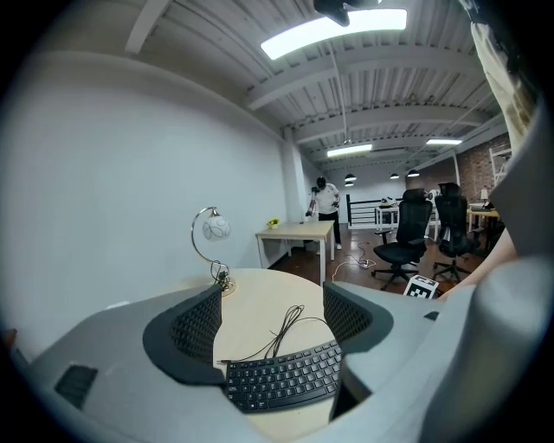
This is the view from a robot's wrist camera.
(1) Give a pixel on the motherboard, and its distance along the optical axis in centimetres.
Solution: I can't spot any motherboard.
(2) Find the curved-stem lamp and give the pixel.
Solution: (x=217, y=227)
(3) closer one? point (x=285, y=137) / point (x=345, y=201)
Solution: point (x=285, y=137)
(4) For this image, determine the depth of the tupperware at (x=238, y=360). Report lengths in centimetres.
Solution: This photo doesn't show any tupperware.
